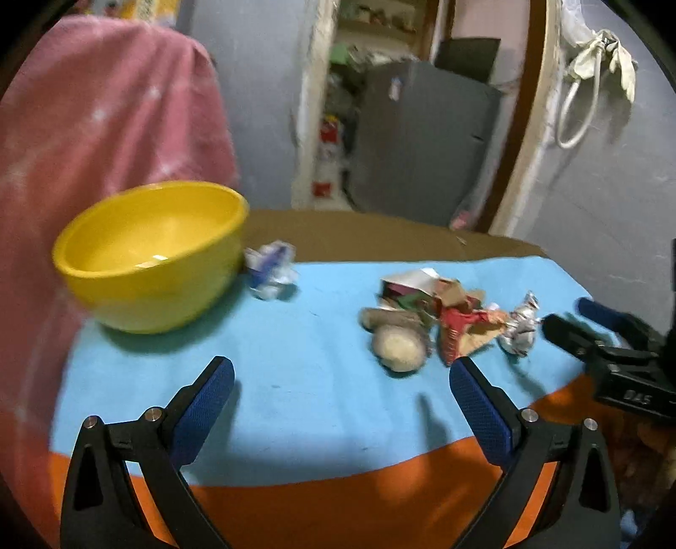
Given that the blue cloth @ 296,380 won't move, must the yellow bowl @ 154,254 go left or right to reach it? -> Right.
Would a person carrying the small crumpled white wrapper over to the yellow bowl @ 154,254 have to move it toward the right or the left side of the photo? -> Left.
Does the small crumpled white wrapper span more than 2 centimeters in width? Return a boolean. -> True
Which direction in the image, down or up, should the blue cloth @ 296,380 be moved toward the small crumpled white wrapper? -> Up.
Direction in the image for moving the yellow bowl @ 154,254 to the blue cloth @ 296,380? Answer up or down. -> Down.
